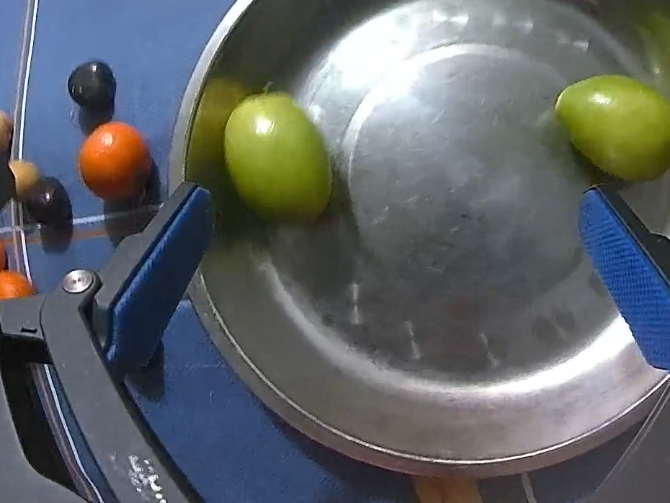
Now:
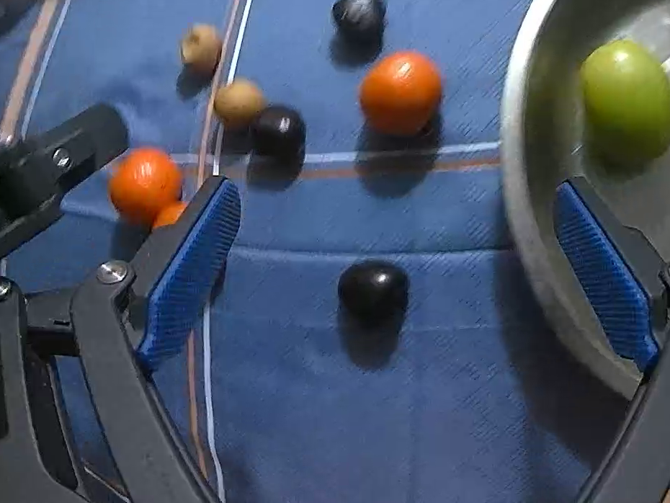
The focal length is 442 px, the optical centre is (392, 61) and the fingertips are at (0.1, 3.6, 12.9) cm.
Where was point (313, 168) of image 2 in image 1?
[80, 230]
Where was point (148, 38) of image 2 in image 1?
out of view
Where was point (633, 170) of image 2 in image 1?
[314, 223]
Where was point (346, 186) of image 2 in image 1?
[105, 244]
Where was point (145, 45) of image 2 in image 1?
out of view
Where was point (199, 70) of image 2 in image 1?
out of view
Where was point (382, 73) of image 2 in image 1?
[91, 149]
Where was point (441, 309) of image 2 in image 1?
[186, 351]
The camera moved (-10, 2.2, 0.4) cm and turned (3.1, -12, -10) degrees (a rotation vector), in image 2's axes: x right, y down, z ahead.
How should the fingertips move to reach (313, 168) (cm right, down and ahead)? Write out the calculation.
Match in image 1: (80, 230)
Lens distortion: too large to triangulate
Depth ≈ 19.9 cm
Right of the camera ≈ -3.7 cm
Down from the camera ≈ 4.9 cm
From the fingertips = (right, down, depth) − fingertips = (-3.7, 4.9, 19.9) − (0.1, 3.6, 12.9) = (-3.8, 1.3, 7.0) cm
Between the fingers? no
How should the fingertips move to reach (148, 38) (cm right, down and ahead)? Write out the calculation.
Match in image 1: out of view, so can't triangulate
Depth ≈ 26.1 cm
Right of the camera ≈ -16.2 cm
Down from the camera ≈ -1.6 cm
From the fingertips = (right, down, depth) − fingertips = (-16.2, -1.6, 26.1) − (0.1, 3.6, 12.9) = (-16.3, -5.2, 13.2) cm
Between the fingers? no
